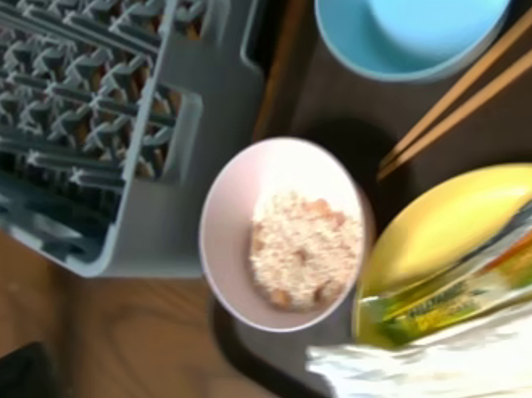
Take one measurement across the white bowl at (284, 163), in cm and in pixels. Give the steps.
True span ≈ 12.2 cm
Edge pixels: (248, 322), (317, 147)
Span in the image = √((317 - 248)² + (322 - 147)²) = 188 px
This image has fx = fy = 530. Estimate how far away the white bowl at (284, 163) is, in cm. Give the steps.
Depth = focal length × true span / span in the image = 530 × 12.2 / 188 = 34.4 cm
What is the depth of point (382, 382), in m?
0.306
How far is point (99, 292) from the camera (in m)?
0.472
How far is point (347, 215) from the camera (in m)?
0.336
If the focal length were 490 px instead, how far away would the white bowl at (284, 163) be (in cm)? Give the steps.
Depth = focal length × true span / span in the image = 490 × 12.2 / 188 = 31.8 cm
